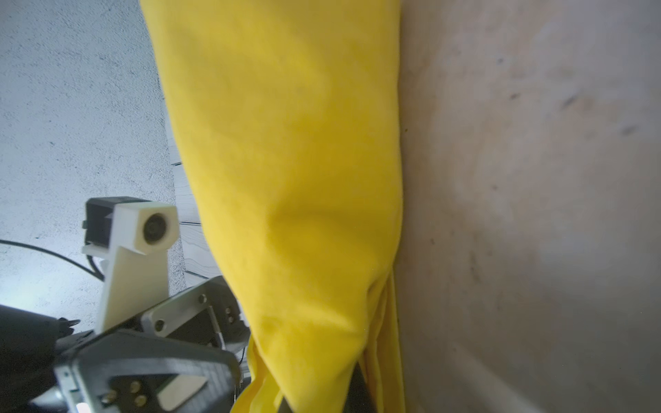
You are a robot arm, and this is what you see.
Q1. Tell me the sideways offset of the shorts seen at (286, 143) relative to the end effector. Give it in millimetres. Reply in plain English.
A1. For the shorts seen at (286, 143): 15 mm to the left.

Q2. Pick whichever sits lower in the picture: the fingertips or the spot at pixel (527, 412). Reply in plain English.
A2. In the picture, the spot at pixel (527, 412) appears lower than the fingertips.

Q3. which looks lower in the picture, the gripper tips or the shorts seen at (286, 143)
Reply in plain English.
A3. The gripper tips are lower in the picture.

